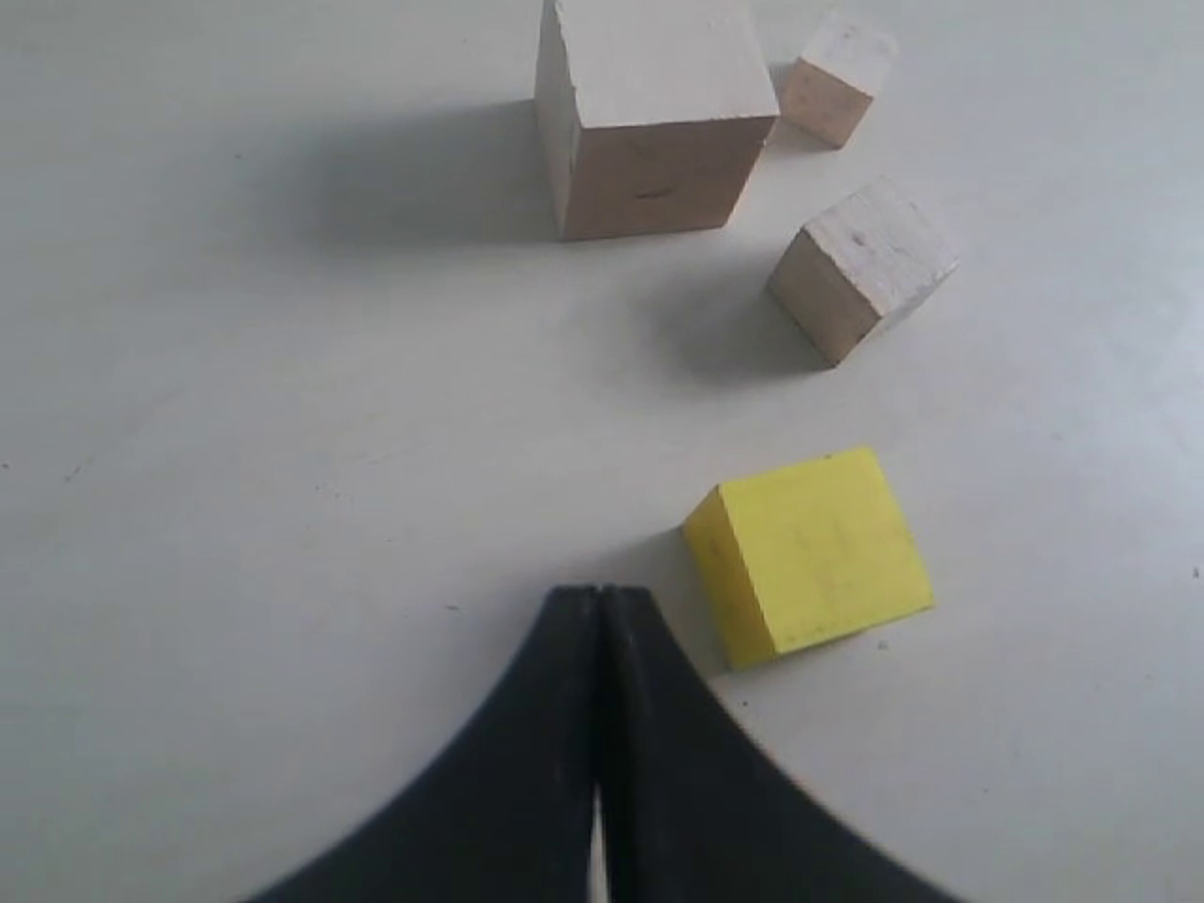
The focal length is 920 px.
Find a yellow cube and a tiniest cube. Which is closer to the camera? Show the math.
Yellow cube: at (811, 554), depth: about 30.5 cm
Tiniest cube: at (838, 76), depth: about 42.2 cm
Depths: 30.5 < 42.2
Answer: yellow cube
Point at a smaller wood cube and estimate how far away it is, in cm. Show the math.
Location: (862, 264)
Edges: (794, 318), (923, 214)
Apparent size = sqrt((923 - 794)^2 + (318 - 214)^2) = 166 px
Physical size: about 6.6 cm
Depth = focal length * physical size / apparent size = 920 * 6.6 / 166 = 36.6 cm
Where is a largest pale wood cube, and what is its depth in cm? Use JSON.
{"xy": [649, 115], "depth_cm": 34.5}
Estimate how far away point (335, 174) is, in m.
0.415
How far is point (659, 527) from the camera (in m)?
0.372
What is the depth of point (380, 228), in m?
0.407
